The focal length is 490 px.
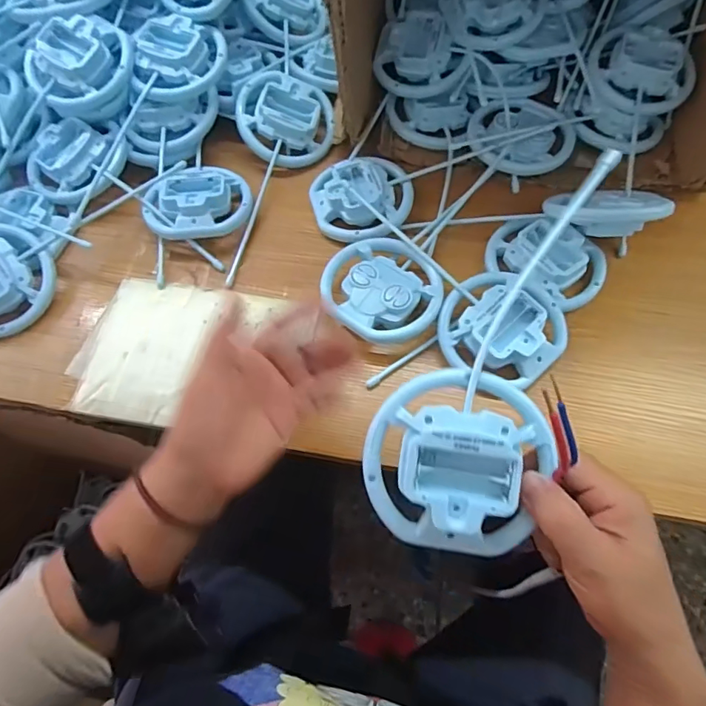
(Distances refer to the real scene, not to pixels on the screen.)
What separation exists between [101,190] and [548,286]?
443 millimetres

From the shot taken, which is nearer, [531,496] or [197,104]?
[531,496]

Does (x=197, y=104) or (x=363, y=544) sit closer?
(x=197, y=104)

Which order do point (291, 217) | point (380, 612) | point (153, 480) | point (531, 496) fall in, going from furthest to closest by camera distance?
1. point (380, 612)
2. point (291, 217)
3. point (153, 480)
4. point (531, 496)

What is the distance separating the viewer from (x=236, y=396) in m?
0.309

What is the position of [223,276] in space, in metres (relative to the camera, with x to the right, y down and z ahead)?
(-0.126, -0.075, 0.476)

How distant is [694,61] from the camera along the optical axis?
0.479 meters

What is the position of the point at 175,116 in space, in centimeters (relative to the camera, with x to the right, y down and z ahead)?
(-18.4, -24.4, 50.3)

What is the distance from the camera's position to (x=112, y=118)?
0.515m

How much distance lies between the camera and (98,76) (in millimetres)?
480

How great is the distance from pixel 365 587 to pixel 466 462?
2.951ft

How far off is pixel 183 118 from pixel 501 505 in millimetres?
480

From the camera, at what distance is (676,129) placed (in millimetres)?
501

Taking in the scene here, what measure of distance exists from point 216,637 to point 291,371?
17.9 centimetres

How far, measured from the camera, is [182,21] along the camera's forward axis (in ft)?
1.602

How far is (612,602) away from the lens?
24.1cm

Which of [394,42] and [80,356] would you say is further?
[394,42]

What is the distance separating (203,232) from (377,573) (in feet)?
2.787

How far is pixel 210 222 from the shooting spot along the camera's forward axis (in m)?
0.471

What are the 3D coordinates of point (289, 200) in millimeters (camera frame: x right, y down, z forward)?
(-68, -164, 527)

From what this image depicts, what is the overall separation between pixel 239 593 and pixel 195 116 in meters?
0.485

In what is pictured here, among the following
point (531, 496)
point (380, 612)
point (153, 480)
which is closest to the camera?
point (531, 496)

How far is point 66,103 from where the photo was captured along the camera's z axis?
1.599 ft
